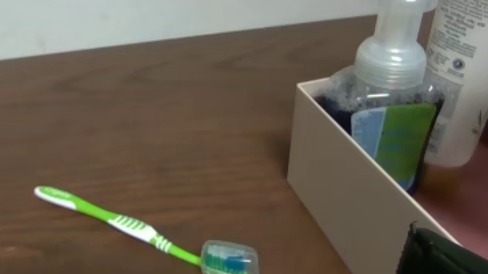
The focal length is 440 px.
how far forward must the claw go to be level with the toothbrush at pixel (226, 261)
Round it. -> About 0.13m along the axis.
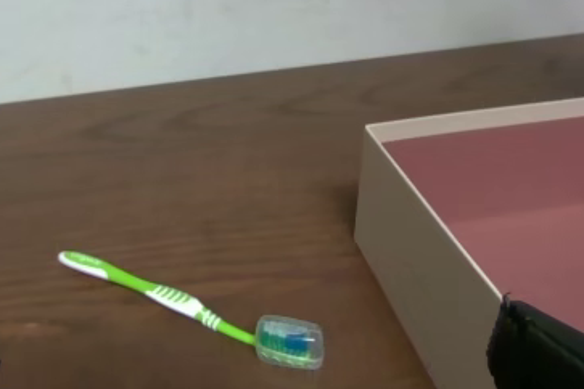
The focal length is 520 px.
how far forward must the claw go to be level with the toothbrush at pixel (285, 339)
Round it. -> About 0.13m along the axis.
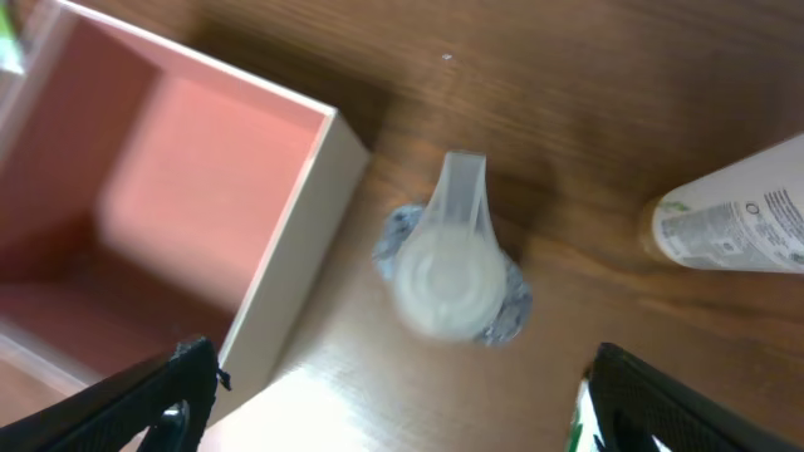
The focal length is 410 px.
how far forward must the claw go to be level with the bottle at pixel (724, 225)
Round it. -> About 0.10m along the axis.
